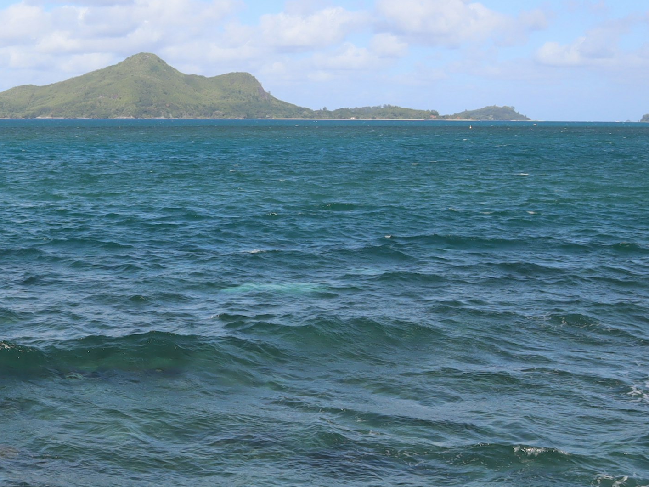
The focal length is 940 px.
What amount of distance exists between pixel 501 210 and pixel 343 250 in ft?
59.9

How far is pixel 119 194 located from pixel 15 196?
658 cm

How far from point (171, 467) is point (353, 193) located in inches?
1848

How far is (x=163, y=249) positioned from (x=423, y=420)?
1969cm

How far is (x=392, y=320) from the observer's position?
25310 mm

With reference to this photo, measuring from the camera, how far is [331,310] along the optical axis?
85.5ft

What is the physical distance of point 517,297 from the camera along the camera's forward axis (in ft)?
96.3

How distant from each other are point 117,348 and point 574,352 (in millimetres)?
10491

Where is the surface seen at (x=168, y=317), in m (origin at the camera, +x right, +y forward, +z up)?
(-4.08, 24.39, -1.95)

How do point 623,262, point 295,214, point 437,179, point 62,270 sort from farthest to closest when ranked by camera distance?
point 437,179 → point 295,214 → point 623,262 → point 62,270

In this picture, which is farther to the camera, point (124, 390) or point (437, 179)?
point (437, 179)

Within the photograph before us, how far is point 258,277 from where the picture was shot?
30.7 meters

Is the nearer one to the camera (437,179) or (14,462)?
(14,462)

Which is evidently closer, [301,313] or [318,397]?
[318,397]

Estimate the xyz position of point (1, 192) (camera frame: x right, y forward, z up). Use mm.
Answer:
(-20498, 57395, 3211)

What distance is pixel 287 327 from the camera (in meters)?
24.0

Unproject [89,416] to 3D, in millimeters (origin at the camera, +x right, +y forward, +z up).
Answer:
(-4408, 17320, -3275)

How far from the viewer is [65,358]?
20488 mm

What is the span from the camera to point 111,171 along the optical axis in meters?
77.8

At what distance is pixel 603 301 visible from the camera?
96.6 feet

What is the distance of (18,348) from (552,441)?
11.2m

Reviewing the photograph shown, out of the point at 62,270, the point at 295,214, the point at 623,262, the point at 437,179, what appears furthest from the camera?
the point at 437,179

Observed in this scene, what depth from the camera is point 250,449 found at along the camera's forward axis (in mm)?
16327
